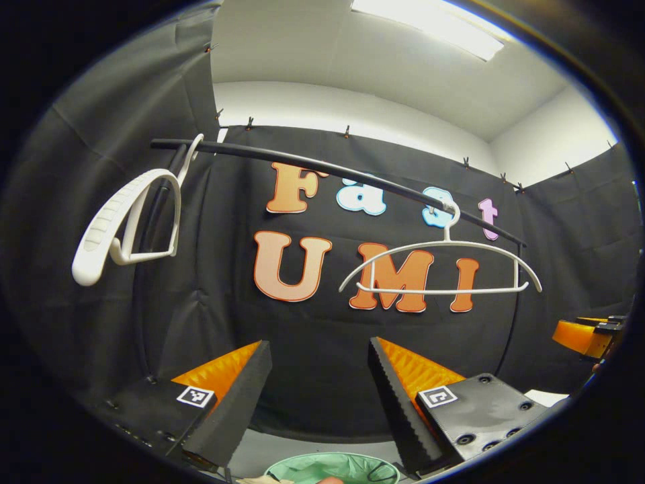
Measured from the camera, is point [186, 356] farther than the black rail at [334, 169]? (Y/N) Y
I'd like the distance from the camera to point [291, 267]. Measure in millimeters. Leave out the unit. 841
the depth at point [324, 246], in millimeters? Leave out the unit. 851
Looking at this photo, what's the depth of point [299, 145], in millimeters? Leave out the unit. 1007
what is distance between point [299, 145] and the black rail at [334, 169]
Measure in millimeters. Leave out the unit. 859
